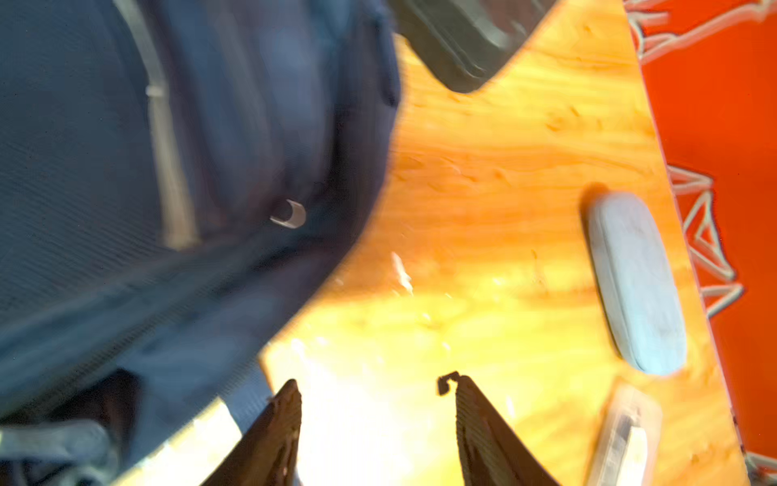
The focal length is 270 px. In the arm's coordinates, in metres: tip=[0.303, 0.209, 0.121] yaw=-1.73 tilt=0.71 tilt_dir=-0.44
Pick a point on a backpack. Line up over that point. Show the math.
Backpack: pixel (105, 168)
Spot straight below the gripper: (341, 341)
Offset right in the picture: about -0.103 m
Offset up in the picture: about 0.075 m
Picture right, in the arm's axes = (cos(yaw), sin(yaw)) = (cos(-1.73), sin(-1.73)) = (-0.159, -0.987)
Picture up, in the arm's axes = (-sin(yaw), cos(yaw)) = (0.987, -0.159)
Move = offset right * picture right + offset up * picture up = -0.103 * (-0.159, -0.987) + 0.075 * (0.987, -0.159) = (0.090, 0.090) m
Target = tip + move = (0.303, 0.209) + (0.090, 0.090) = (0.393, 0.299) m
Length of the move = sqrt(0.090^2 + 0.090^2) = 0.127 m
Lined up to begin with (within 0.02 m)? 0.127 >= 0.02, so no
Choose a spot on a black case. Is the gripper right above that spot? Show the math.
Black case: pixel (458, 37)
Spot straight below the gripper: (341, 341)
Offset right in the picture: about 0.077 m
Offset up in the picture: about 0.210 m
Picture right, in the arm's axes = (cos(yaw), sin(yaw)) = (cos(-1.73), sin(-1.73)) = (-0.159, -0.987)
Picture up, in the arm's axes = (-sin(yaw), cos(yaw)) = (0.987, -0.159)
Move = offset right * picture right + offset up * picture up = 0.077 * (-0.159, -0.987) + 0.210 * (0.987, -0.159) = (0.195, -0.109) m
Target = tip + move = (0.303, 0.209) + (0.195, -0.109) = (0.498, 0.100) m
Length of the move = sqrt(0.195^2 + (-0.109)^2) = 0.223 m
Lined up (within 0.02 m)? 0.223 >= 0.02, so no
